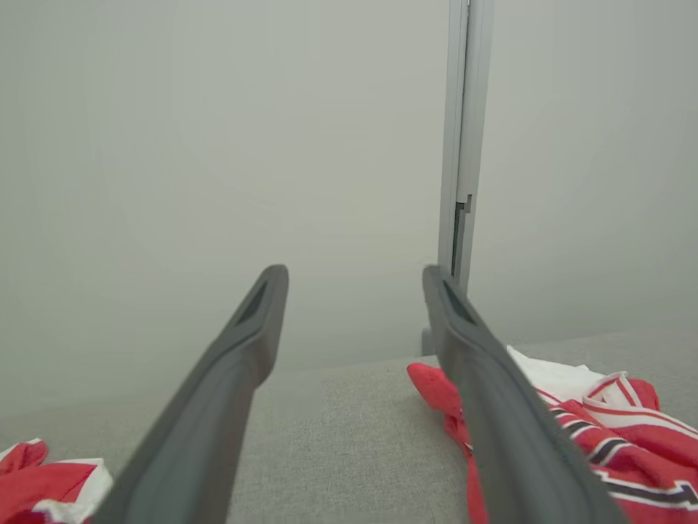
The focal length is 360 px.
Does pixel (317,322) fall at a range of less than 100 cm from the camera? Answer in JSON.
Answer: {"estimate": true}
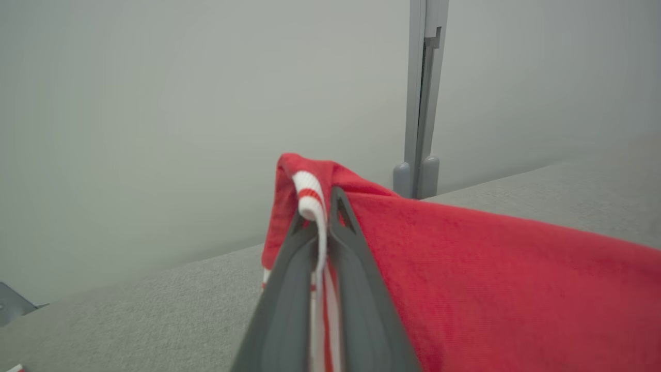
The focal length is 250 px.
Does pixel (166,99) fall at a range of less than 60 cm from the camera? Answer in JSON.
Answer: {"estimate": true}
